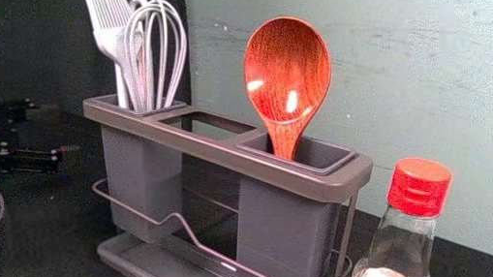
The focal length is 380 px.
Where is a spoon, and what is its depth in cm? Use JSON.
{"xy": [286, 54], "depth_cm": 25.2}
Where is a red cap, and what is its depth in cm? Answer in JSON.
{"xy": [421, 180], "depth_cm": 19.5}
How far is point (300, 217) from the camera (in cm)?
23.4
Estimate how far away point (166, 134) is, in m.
0.263
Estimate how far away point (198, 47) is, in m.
0.927
